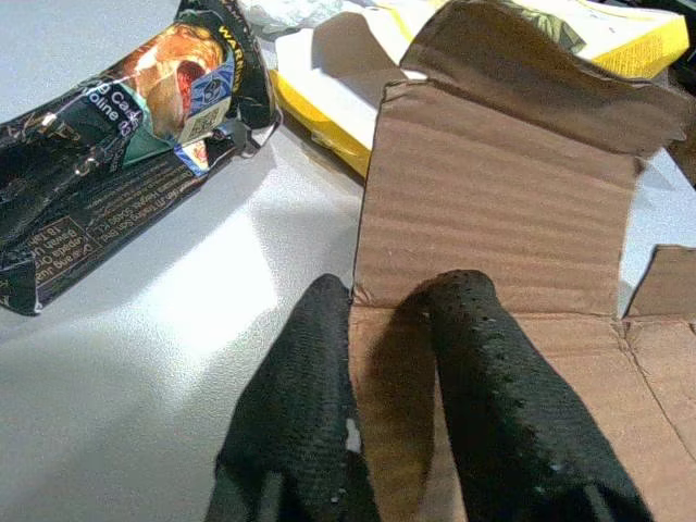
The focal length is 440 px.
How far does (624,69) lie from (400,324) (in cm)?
18.4

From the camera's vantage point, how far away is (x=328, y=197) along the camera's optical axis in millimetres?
173

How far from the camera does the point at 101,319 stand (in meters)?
0.12

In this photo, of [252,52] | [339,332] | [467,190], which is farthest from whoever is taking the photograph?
[252,52]

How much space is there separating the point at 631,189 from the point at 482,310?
0.11m

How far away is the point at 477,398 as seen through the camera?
0.07m

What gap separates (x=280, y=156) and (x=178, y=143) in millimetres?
47

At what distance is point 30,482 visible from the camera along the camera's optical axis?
89 millimetres

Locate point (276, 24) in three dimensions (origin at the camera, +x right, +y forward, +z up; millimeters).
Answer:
(-40, 236, 127)

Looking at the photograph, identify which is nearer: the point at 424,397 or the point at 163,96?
the point at 424,397

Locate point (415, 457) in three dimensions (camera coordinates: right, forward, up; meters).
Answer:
(0.013, 0.088, -0.039)

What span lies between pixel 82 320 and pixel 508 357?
105mm

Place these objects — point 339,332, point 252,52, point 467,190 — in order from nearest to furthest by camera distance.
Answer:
point 339,332 < point 467,190 < point 252,52

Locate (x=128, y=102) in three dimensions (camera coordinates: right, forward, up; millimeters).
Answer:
(-60, 118, 43)

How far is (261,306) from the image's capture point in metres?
0.13

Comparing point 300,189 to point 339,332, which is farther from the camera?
point 300,189

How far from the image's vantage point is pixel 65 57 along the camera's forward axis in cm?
18.1

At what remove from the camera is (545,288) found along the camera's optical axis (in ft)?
0.45

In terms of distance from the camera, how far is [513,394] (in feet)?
0.20

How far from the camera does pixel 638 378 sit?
0.15 m

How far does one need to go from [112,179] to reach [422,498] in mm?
116

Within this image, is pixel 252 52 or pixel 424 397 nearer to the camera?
pixel 424 397

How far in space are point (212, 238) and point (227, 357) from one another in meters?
0.04
